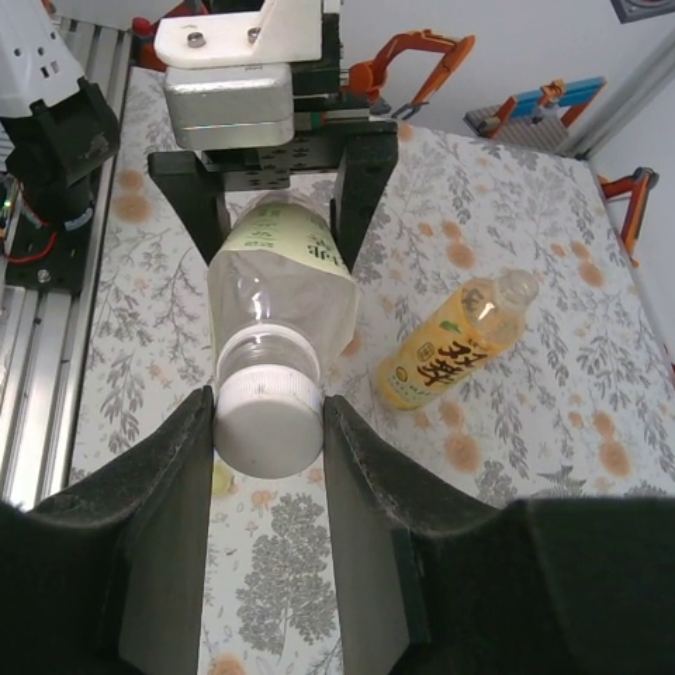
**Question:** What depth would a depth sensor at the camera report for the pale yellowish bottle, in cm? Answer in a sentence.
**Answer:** That's 42.3 centimeters.

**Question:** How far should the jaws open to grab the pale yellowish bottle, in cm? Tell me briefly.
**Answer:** Something like 5.9 centimeters.

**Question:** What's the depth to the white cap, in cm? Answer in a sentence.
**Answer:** The camera is 14.0 centimeters from the white cap.

